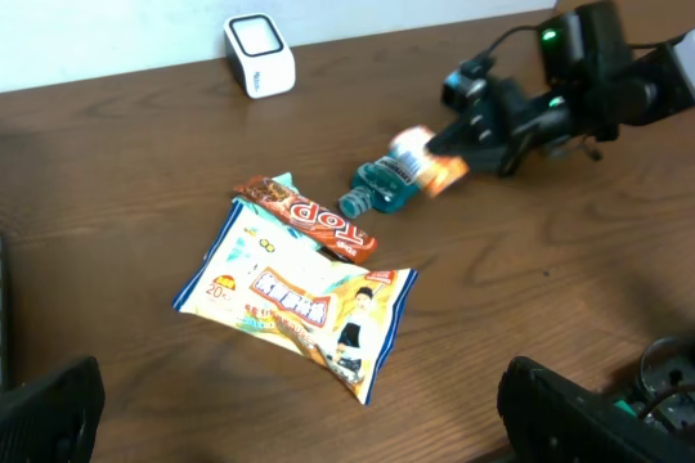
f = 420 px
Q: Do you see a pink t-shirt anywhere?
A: no
